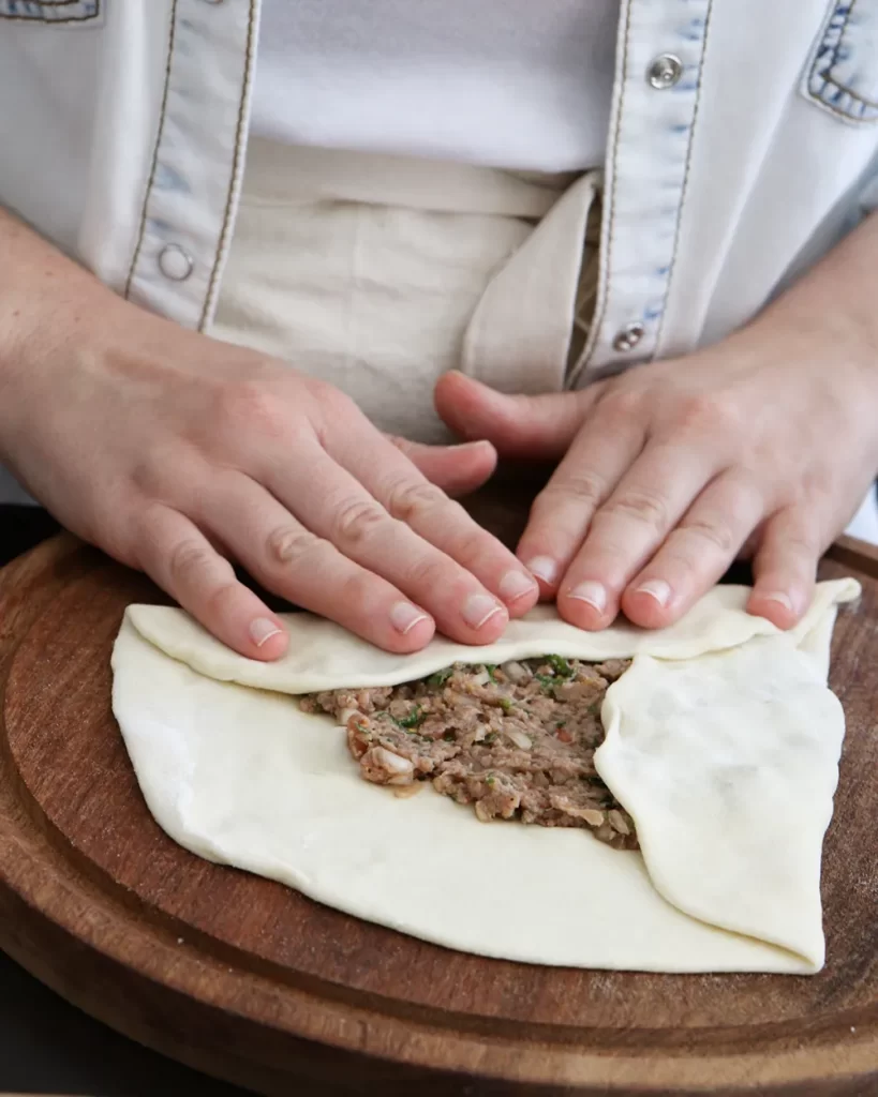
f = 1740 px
[request] Along whichever side is longest, how long is the raw dough?
[reply] 21.8cm
[request] How big is the folded dough flap at [521, 640] along its longest side?
[reply] 24.5cm
[request] Need to know the nearer one: the folded dough flap at [521, 640] or the raw dough.
[reply] the raw dough
[request] What's the straight distance from the raw dough at [519, 871] over to the ground meat filling at [491, 740]?
[reply] 5.4cm
